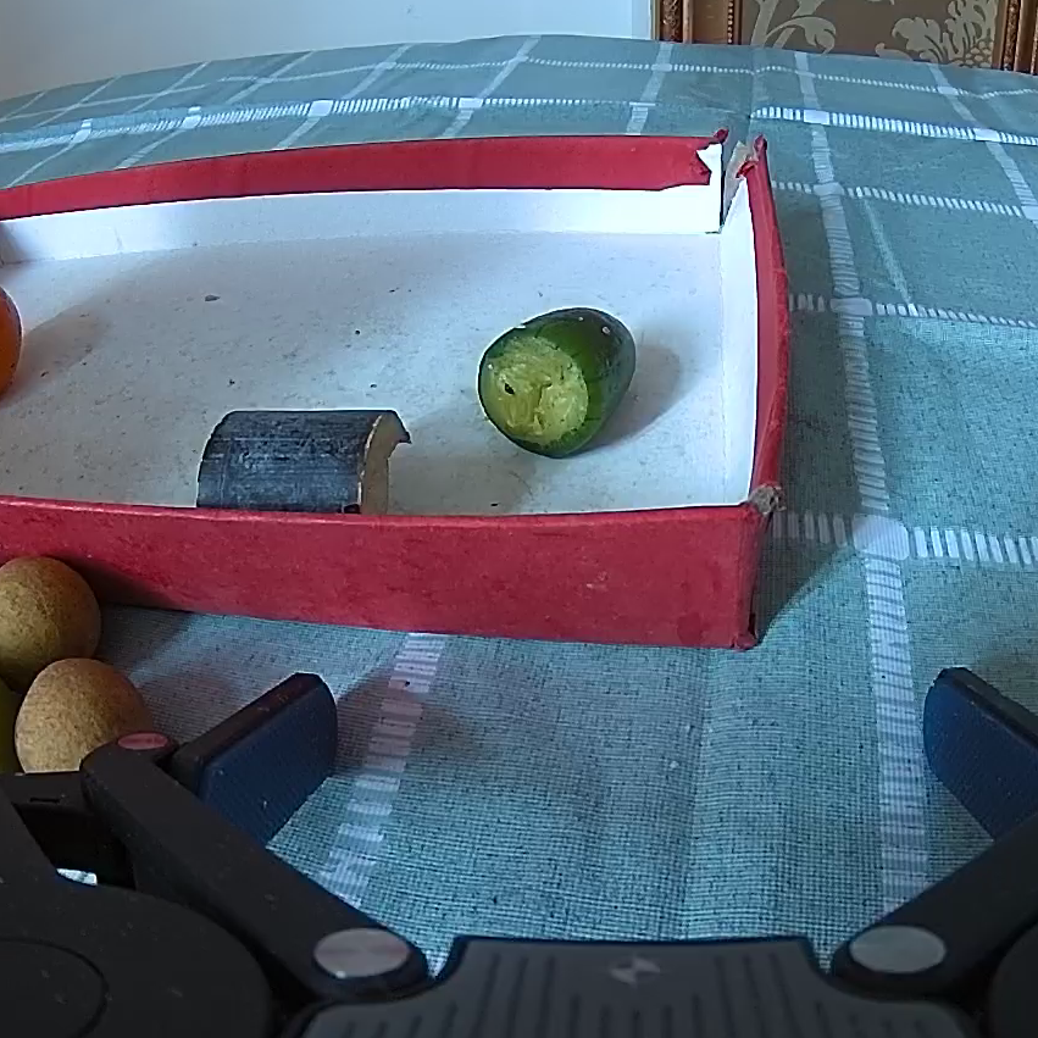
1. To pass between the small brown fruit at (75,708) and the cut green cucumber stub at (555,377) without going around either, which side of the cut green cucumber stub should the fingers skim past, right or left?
Left
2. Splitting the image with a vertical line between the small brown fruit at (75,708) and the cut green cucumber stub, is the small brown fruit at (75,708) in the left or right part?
Left
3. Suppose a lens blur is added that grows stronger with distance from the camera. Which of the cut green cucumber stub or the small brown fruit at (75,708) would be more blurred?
The cut green cucumber stub
